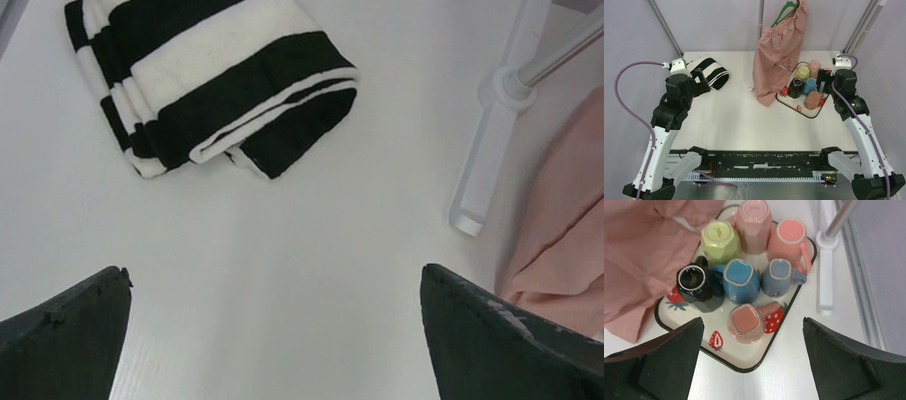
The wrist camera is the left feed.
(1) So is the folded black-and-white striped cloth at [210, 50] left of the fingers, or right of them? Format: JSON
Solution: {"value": "left"}
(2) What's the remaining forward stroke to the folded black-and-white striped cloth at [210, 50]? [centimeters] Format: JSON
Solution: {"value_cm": 33.5}
